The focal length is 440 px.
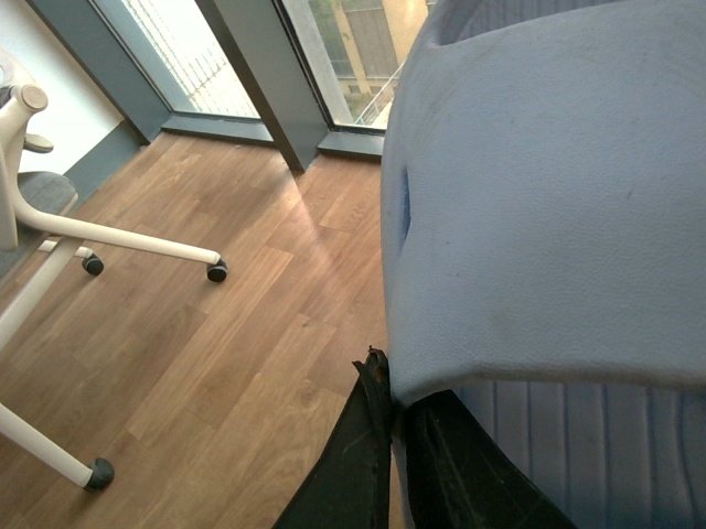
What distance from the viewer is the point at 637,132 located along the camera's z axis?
0.06m

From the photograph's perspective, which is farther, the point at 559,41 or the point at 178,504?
the point at 178,504

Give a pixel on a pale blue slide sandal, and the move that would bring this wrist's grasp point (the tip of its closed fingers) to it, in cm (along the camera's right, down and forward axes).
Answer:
(539, 198), offset (2.0, -3.2, -3.5)

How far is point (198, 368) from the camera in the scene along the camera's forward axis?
0.95m

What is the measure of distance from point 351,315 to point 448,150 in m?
0.81

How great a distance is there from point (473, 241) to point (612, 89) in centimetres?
3.2

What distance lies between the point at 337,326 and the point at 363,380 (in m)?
0.82

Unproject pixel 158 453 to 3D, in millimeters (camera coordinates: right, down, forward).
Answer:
(-381, 358, 857)

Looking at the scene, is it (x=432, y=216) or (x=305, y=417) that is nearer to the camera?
(x=432, y=216)

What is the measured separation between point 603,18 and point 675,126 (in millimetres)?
26

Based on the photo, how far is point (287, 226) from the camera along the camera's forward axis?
1.13 metres

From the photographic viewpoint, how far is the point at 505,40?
0.09 metres

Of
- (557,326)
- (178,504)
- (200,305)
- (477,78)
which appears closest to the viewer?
(557,326)

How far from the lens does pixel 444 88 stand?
0.298 feet

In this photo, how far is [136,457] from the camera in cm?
86.9

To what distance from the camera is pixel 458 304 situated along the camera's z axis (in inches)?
2.73

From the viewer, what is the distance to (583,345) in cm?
6.0

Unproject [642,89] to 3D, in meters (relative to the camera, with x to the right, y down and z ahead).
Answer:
(0.044, -0.028, 0.067)
